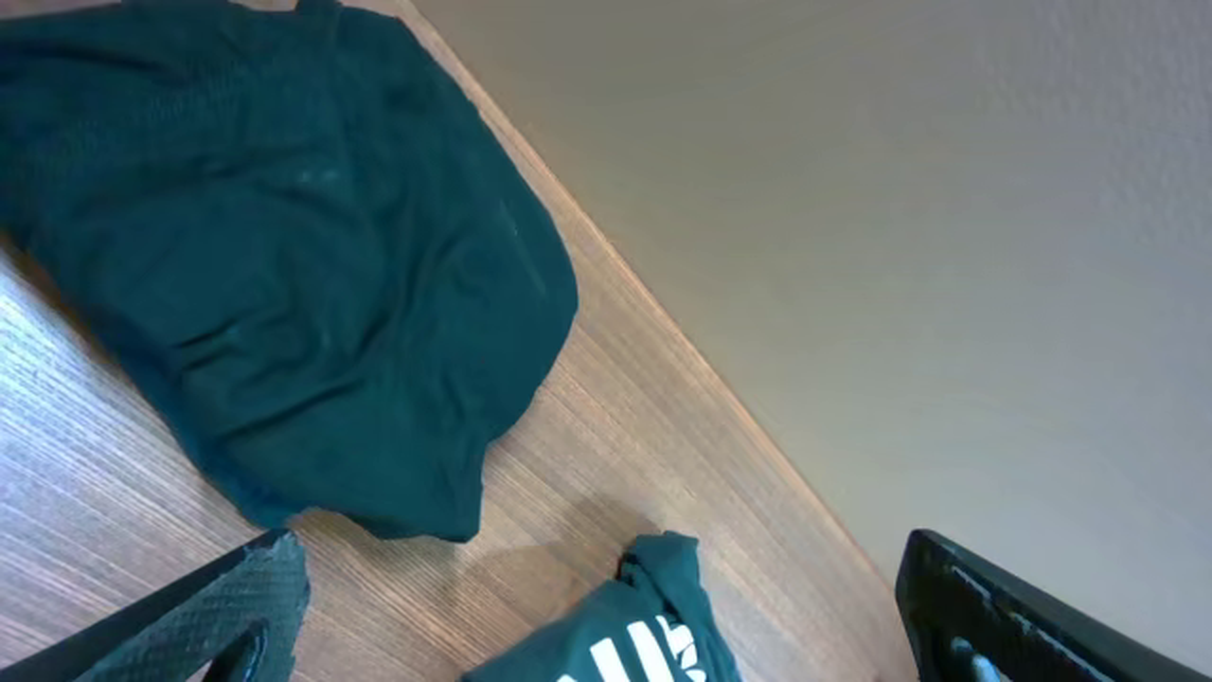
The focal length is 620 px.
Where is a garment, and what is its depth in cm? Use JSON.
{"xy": [275, 215], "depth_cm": 30.5}
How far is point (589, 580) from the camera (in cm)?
50.7
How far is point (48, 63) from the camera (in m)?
0.265
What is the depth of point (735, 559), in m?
0.630
